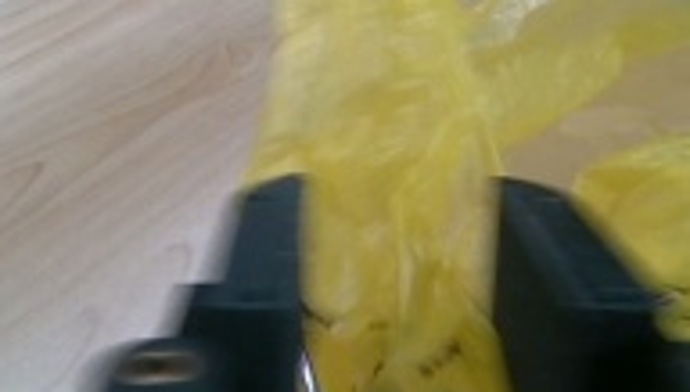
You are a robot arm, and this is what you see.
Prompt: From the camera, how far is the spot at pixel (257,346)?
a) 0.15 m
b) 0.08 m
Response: b) 0.08 m

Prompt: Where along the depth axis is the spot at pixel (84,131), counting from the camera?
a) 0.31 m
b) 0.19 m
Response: a) 0.31 m

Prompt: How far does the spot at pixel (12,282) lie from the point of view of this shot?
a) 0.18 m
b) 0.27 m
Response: b) 0.27 m

